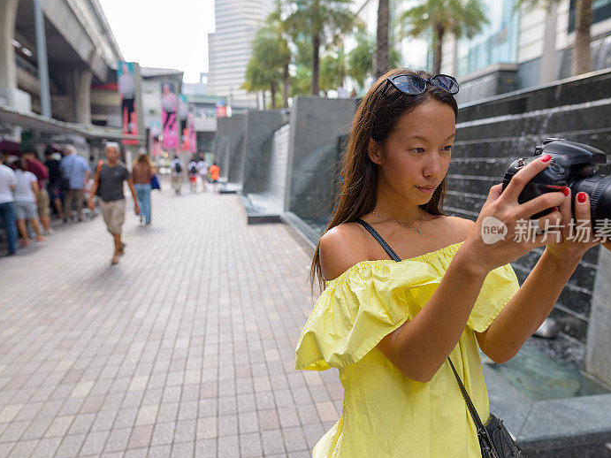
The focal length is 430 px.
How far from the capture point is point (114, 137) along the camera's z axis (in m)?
18.3

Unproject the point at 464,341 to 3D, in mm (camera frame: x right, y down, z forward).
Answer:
(435, 308, 1162)

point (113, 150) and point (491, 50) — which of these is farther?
point (491, 50)

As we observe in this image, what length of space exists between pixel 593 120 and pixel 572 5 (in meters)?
20.5

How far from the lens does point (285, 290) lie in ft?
19.0

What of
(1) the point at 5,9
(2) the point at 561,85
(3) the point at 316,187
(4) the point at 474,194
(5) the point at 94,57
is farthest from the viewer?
(5) the point at 94,57

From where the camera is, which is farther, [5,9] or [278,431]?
[5,9]

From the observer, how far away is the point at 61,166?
468 inches

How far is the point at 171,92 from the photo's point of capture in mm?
24752

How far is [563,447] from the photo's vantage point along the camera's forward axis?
6.76 ft

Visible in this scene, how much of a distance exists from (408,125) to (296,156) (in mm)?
11291

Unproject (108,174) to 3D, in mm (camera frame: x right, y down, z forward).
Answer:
(-3203, -885, 7188)

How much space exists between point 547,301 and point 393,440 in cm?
51

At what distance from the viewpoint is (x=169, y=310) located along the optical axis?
5.11 metres

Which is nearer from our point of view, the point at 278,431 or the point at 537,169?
the point at 537,169

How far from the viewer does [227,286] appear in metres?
6.01

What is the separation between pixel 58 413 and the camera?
3.11 metres

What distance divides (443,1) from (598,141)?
73.8 feet

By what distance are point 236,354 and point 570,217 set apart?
3617mm

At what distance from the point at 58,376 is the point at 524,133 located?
20.3 feet

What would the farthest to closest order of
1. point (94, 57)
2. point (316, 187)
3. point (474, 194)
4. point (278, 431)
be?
1. point (94, 57)
2. point (316, 187)
3. point (474, 194)
4. point (278, 431)

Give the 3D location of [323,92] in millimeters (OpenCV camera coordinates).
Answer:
(1777, -13458, 42585)

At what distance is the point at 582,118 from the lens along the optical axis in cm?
489
